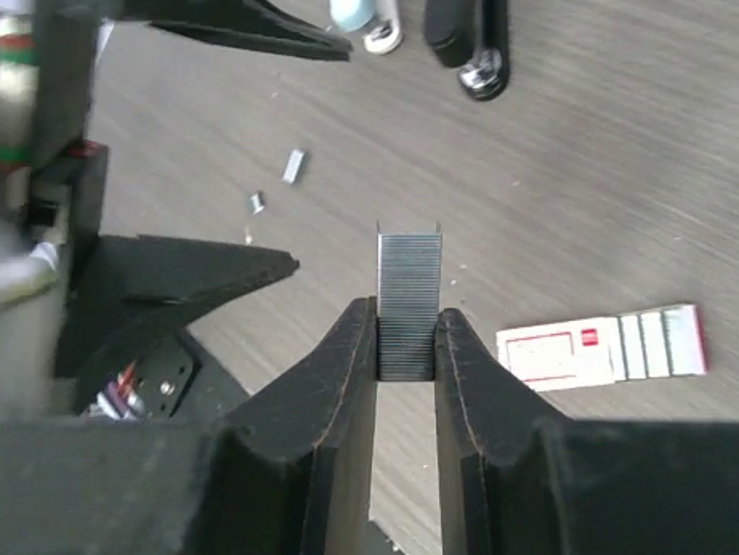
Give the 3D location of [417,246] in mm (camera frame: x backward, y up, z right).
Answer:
(-122, 6, 9)

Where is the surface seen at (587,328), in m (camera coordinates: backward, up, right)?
(-0.361, -0.030, 0.128)

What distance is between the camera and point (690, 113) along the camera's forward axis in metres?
0.344

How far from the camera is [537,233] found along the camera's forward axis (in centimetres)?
39.3

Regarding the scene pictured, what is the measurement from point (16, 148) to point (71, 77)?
3.4 cm

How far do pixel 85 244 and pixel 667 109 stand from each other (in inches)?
12.36

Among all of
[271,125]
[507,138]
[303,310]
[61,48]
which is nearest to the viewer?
[61,48]

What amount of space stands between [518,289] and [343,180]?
16.7 centimetres

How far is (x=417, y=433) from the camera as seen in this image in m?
0.432

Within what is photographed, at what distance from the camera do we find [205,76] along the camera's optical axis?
589mm

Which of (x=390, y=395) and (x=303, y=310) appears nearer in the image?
(x=390, y=395)

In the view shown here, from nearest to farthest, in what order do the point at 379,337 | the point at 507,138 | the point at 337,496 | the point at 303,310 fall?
1. the point at 337,496
2. the point at 379,337
3. the point at 507,138
4. the point at 303,310

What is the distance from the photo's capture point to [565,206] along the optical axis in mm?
383

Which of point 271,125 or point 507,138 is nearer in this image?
point 507,138

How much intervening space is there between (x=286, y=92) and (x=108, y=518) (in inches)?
20.71

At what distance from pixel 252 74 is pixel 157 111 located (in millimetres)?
128

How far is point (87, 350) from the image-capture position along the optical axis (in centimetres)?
19.6

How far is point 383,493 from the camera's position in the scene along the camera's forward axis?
17.46 inches

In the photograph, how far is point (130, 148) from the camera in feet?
2.115

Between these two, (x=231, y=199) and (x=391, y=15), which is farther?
(x=231, y=199)

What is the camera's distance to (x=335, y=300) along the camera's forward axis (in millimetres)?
480

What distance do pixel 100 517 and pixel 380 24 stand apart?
470mm

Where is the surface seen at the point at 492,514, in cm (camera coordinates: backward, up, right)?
(-5.1, -1.9, 1.0)
